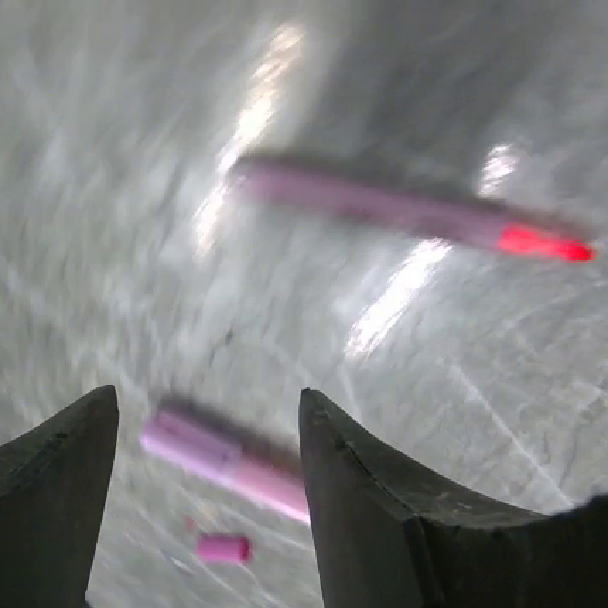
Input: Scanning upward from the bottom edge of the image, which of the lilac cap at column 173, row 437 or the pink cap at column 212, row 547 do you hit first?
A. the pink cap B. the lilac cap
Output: A.
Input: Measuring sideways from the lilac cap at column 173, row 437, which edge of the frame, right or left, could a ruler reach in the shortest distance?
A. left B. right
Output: A.
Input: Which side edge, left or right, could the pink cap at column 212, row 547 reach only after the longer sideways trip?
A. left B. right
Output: B.
